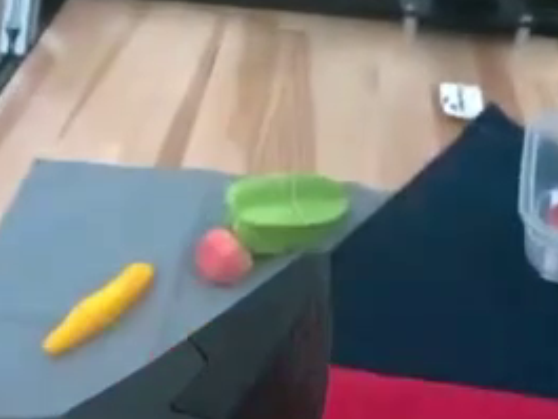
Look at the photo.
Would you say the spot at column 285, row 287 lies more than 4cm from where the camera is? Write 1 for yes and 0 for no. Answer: 1
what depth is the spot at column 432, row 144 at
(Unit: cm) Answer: about 49cm
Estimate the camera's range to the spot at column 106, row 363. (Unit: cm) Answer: about 36cm
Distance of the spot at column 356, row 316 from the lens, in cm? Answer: about 38cm
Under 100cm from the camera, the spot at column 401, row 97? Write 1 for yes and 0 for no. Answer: 1
